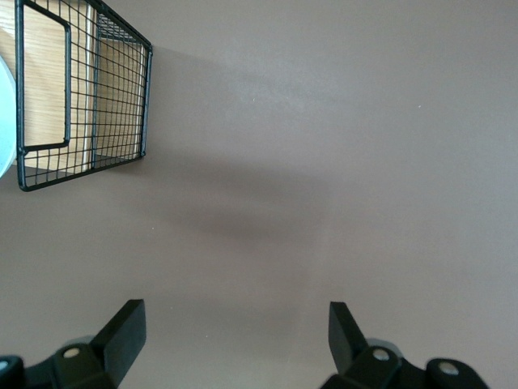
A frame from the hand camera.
What is the separation between the fingertips and the light-blue plate at (8, 138)?
27.9 centimetres in a straight line.
